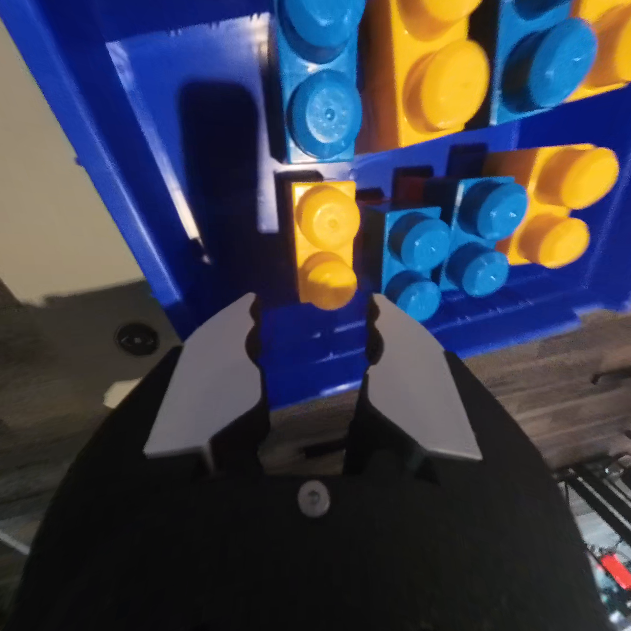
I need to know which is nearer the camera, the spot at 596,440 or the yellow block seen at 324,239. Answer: The yellow block seen at 324,239.
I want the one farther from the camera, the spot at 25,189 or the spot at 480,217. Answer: The spot at 25,189.
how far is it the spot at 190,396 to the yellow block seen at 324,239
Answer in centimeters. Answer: 8.3 centimeters.
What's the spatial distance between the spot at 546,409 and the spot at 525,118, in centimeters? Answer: 216.4 centimeters.
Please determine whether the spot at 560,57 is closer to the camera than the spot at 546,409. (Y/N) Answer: Y.
